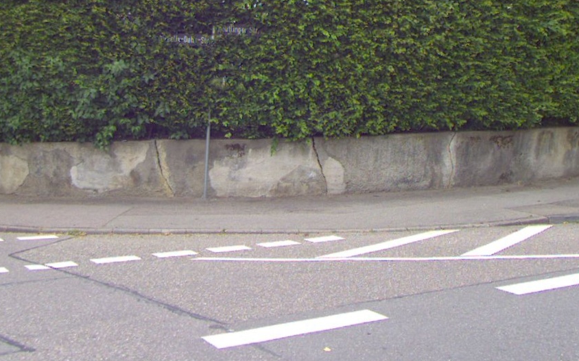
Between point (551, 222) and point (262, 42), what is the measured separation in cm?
518

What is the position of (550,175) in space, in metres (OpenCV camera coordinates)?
(5.22, -0.13, 14.45)

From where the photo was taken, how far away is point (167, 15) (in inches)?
449

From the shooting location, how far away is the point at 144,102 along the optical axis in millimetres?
11618

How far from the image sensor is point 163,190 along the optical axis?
12.1 meters

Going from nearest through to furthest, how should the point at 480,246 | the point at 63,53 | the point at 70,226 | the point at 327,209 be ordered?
1. the point at 480,246
2. the point at 70,226
3. the point at 327,209
4. the point at 63,53

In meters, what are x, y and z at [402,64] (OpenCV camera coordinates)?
(1.95, -1.96, 12.01)

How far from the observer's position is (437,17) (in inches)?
476

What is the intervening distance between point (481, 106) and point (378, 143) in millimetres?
2197

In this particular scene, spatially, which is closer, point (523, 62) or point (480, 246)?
point (480, 246)

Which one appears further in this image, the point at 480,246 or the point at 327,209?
the point at 327,209

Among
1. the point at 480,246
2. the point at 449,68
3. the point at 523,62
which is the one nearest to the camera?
the point at 480,246

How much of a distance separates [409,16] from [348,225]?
4.05 metres

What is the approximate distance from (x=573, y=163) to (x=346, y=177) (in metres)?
5.76

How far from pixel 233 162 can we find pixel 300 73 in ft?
6.24

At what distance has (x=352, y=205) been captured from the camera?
1090 cm

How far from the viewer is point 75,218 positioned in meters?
9.52

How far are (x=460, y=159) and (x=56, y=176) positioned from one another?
7638mm

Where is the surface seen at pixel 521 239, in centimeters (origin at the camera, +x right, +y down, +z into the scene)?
(279, 66, 876)

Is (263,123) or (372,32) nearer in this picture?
(372,32)

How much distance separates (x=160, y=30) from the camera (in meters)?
11.4

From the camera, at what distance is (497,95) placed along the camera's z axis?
517 inches

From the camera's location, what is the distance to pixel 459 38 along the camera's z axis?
12301mm
